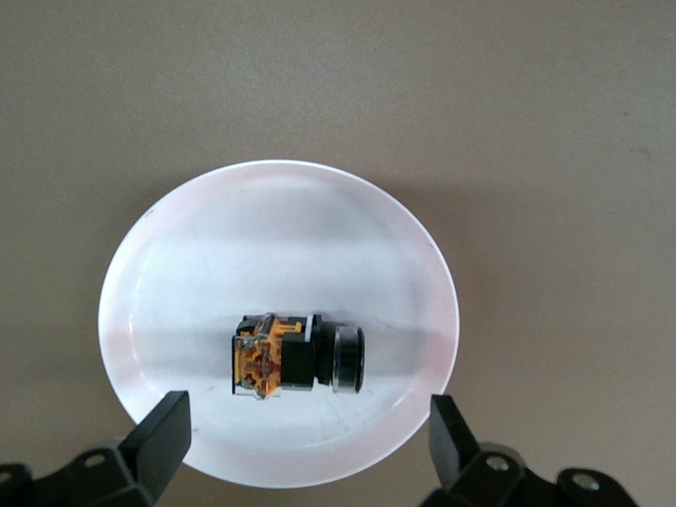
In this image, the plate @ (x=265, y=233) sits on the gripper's left.
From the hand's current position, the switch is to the left.
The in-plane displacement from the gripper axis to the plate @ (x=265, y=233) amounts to 1.1 inches to the left and 2.5 inches up.
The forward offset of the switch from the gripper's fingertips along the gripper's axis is 1.6 inches.
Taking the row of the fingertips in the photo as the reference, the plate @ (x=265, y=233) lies above it.
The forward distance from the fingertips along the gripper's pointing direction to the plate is 2.2 inches.
